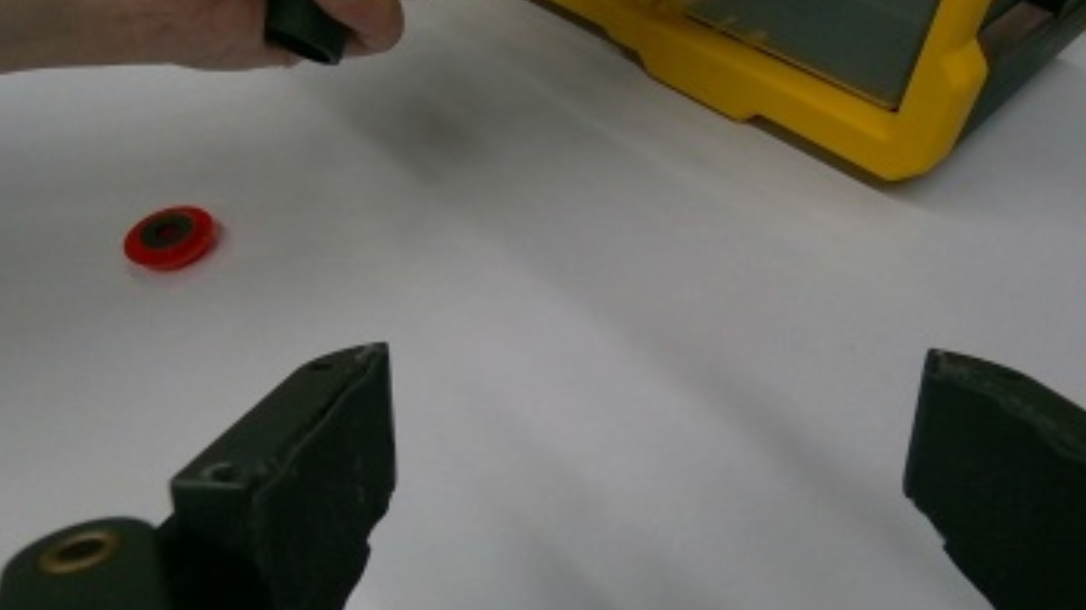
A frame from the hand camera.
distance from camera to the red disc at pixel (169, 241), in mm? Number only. 233
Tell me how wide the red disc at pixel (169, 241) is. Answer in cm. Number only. 3
